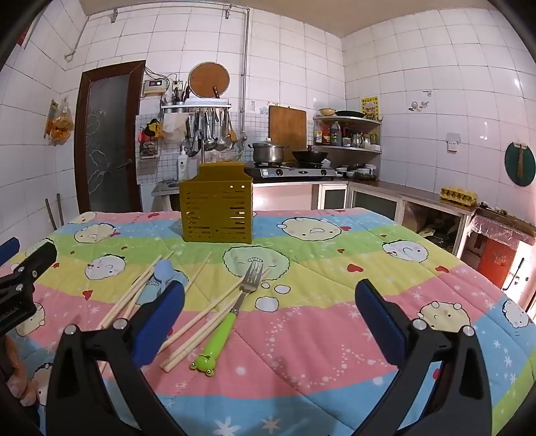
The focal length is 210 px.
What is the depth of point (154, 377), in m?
0.124
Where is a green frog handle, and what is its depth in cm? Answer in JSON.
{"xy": [216, 344], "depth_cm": 17.1}
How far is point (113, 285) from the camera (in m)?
0.243
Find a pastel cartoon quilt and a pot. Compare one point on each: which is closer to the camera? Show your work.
Pastel cartoon quilt: at (335, 268), depth: about 31.7 cm
Pot: at (268, 153), depth: about 151.7 cm
Depths: 31.7 < 151.7
Closer: pastel cartoon quilt
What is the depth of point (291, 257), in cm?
36.2
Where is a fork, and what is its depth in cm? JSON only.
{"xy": [251, 278], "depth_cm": 29.5}
